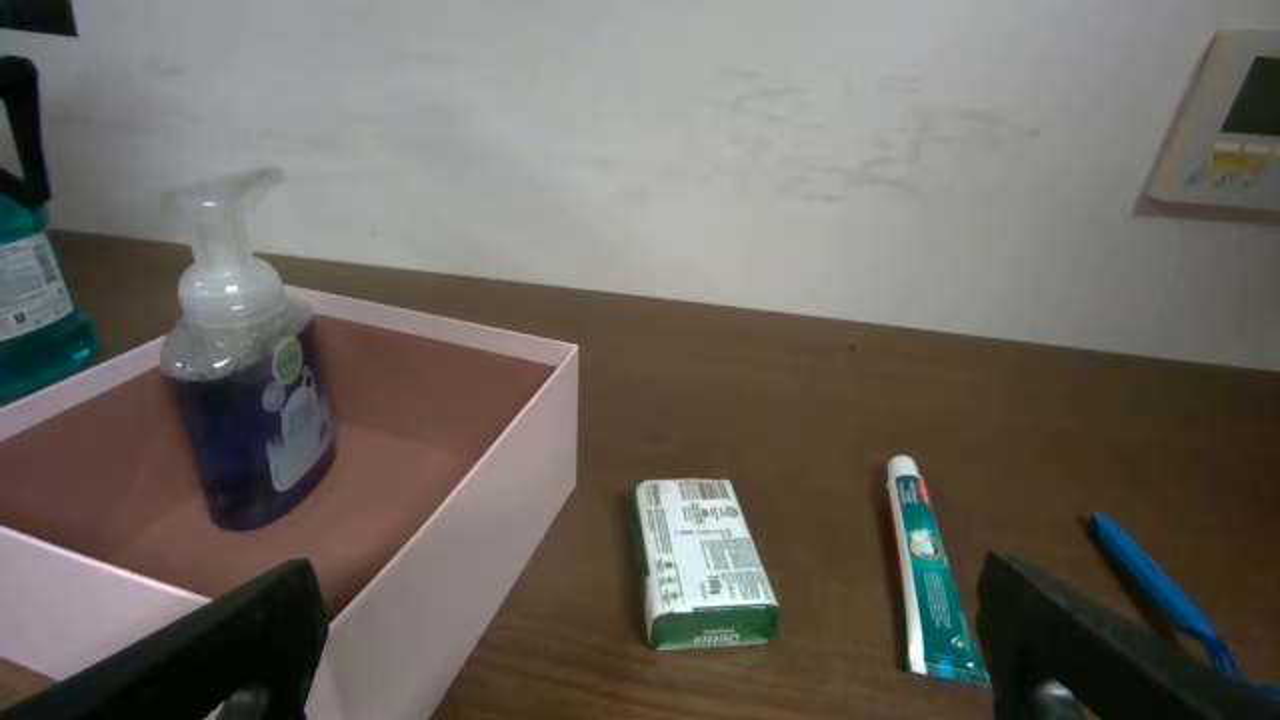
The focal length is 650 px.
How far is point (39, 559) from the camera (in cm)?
20.4
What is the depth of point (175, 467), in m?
0.339
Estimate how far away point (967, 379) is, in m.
0.530
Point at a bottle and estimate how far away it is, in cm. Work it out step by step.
Location: (237, 353)
Edges: (202, 183), (275, 519)
Span in the image = sqrt((275 - 202)**2 + (519 - 183)**2) = 344 px
Real span ~ 16.9 cm
Depth = focal length * real span / span in the image = 650 * 16.9 / 344 = 31.9 cm
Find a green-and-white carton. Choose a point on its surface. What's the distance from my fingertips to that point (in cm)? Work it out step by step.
Where the fingertips would meet: at (632, 596), depth ~ 9.5 cm
Green-and-white carton: at (709, 593), depth ~ 28.1 cm
Ahead = object depth - fingertip depth = 28.1 - 9.5 = 18.6 cm
Right of the fingertips ~ 3.3 cm
Down from the fingertips ~ 6.7 cm
Total distance = sqrt(ahead**2 + right**2 + down**2) = sqrt(18.6**2 + 3.3**2 + 6.7**2) = 20.0 cm
